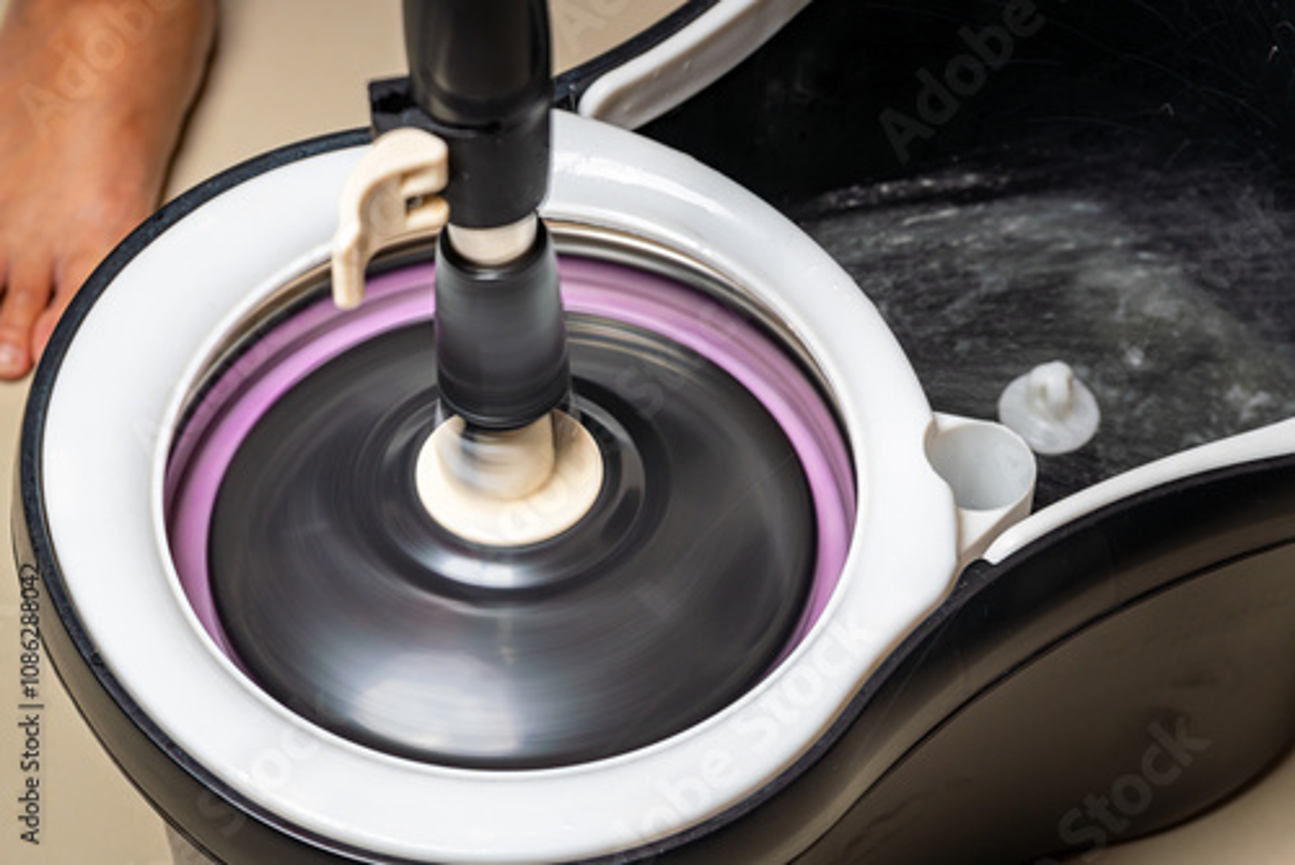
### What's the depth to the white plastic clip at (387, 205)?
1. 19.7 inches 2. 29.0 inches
2

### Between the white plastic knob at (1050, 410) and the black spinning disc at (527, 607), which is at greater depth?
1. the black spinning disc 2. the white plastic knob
2

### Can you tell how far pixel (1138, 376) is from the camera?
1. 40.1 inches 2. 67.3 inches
1

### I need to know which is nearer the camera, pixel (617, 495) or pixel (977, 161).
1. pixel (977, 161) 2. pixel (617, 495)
2

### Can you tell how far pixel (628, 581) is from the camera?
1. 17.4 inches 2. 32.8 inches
2

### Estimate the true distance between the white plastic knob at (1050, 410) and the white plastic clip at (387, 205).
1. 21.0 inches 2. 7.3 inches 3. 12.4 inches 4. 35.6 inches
3

